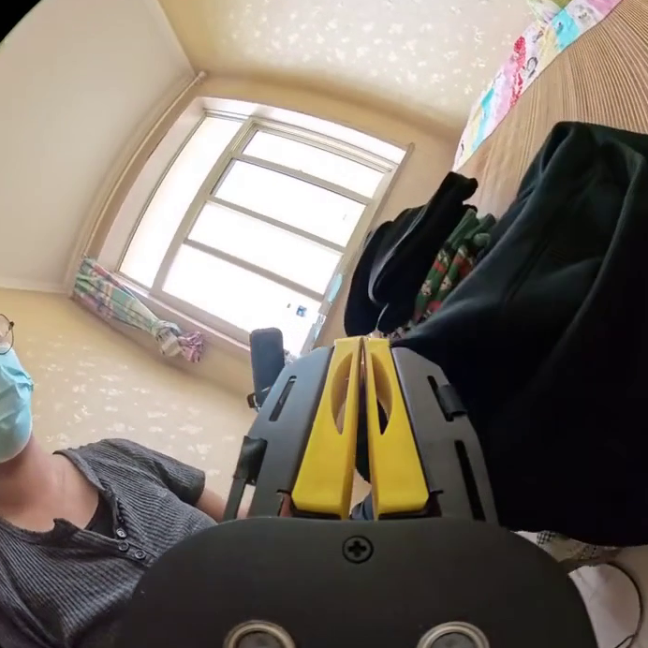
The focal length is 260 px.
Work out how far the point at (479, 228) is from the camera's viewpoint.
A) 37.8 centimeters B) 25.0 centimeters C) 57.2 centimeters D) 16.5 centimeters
C) 57.2 centimeters

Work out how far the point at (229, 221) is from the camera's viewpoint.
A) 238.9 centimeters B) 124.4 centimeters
A) 238.9 centimeters

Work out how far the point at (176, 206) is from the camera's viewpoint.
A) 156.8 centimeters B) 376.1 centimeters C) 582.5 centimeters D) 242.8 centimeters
D) 242.8 centimeters

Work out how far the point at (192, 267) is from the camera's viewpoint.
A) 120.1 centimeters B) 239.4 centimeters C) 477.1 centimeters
B) 239.4 centimeters

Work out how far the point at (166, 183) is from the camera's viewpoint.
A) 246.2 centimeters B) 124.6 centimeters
A) 246.2 centimeters

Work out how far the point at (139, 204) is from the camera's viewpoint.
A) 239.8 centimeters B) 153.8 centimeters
A) 239.8 centimeters

